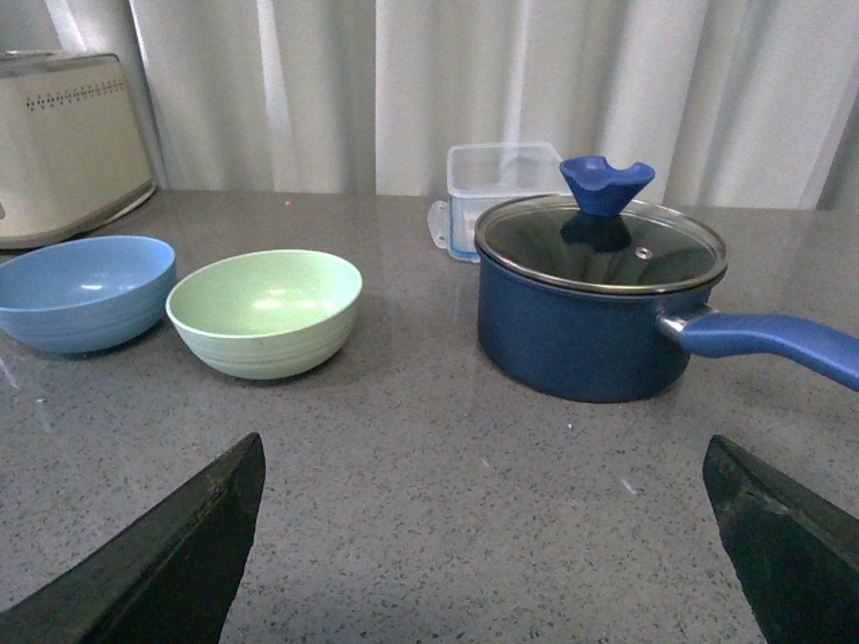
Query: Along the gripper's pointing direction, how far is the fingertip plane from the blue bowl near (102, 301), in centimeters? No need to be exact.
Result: Something like 24 cm.
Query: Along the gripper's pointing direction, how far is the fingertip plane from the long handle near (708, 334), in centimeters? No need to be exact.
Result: Something like 17 cm.
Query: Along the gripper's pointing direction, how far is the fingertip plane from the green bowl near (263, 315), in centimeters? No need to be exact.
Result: Something like 30 cm.
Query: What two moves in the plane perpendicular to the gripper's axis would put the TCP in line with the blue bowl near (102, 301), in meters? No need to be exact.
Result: Move 0.23 m left and 0.09 m down.
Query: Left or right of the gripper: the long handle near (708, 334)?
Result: Right, no doubt.
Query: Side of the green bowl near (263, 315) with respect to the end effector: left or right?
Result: Left, that's it.
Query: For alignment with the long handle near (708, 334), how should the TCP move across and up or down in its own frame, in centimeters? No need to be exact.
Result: Shift 14 cm right and 8 cm down.
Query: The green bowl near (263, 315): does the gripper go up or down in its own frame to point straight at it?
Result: It's down in the gripper's frame.
